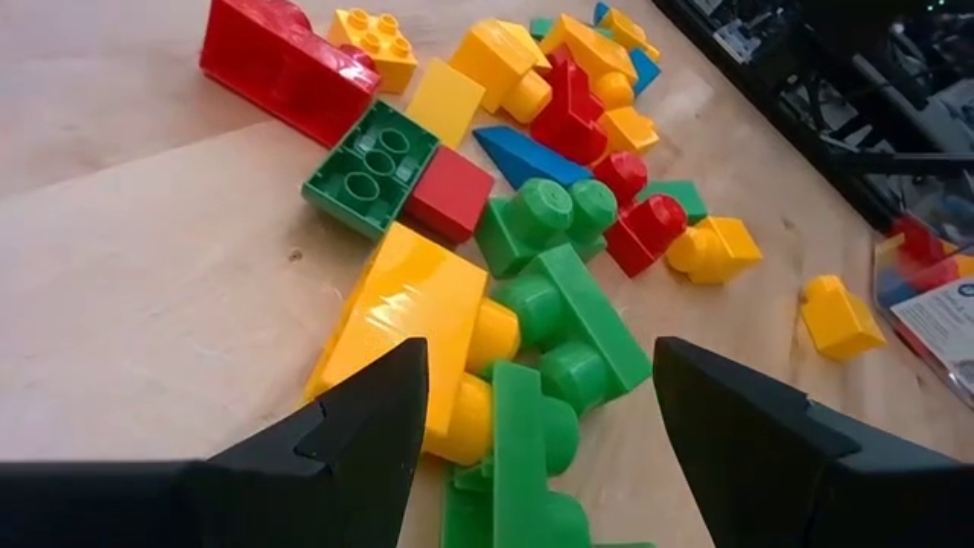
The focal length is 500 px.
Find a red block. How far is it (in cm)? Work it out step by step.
Pixel: (448, 198)
Opposite edges: (420, 177), (480, 213)
Size in the image = sqrt((480 - 420)**2 + (213 - 177)**2) = 70 px
Real size ~ 2.9 cm
Depth = focal length * real size / size in the image = 500 * 2.9 / 70 = 20.7 cm
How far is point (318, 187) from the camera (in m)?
0.177
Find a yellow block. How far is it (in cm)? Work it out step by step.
Pixel: (448, 96)
Opposite edges: (416, 88), (472, 116)
Size in the image = sqrt((472 - 416)**2 + (116 - 88)**2) = 63 px
Real size ~ 3.0 cm
Depth = focal length * real size / size in the image = 500 * 3.0 / 63 = 23.8 cm
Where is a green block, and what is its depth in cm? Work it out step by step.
Pixel: (359, 184)
Opposite edges: (338, 145), (408, 194)
Size in the image = sqrt((408 - 338)**2 + (194 - 145)**2) = 85 px
Real size ~ 3.2 cm
Depth = focal length * real size / size in the image = 500 * 3.2 / 85 = 18.8 cm
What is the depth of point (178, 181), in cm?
16.7
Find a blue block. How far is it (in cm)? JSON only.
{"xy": [525, 160], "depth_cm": 25.9}
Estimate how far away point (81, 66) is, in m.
0.170
